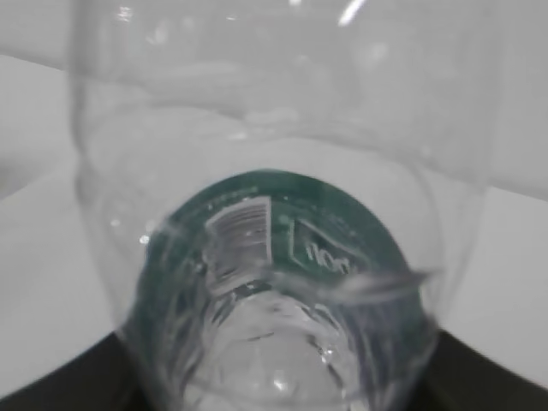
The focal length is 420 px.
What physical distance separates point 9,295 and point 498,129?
0.43 metres

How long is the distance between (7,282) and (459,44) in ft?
1.34

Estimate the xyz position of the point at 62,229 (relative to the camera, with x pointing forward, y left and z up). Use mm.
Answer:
(348, 176, -32)

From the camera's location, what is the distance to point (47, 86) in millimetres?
595

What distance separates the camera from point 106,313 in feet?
0.92

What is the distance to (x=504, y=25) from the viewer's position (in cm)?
35.8

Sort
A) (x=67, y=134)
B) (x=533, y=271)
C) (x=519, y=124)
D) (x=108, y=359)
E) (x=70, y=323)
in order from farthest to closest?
1. (x=67, y=134)
2. (x=519, y=124)
3. (x=533, y=271)
4. (x=70, y=323)
5. (x=108, y=359)

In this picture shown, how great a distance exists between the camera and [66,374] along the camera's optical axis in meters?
0.07

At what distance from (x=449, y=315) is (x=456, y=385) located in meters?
0.25

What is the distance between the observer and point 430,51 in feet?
1.23

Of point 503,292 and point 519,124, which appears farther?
point 519,124

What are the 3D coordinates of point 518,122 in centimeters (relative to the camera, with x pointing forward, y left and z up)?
(39.6, -22.6, 6.4)

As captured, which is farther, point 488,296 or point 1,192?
point 1,192

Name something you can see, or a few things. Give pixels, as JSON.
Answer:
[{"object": "green label", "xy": [274, 256]}]

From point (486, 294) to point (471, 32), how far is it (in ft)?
0.73

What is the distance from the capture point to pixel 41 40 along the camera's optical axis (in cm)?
61.4

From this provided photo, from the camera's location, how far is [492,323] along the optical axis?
0.940 ft

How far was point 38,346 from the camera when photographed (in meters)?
0.26
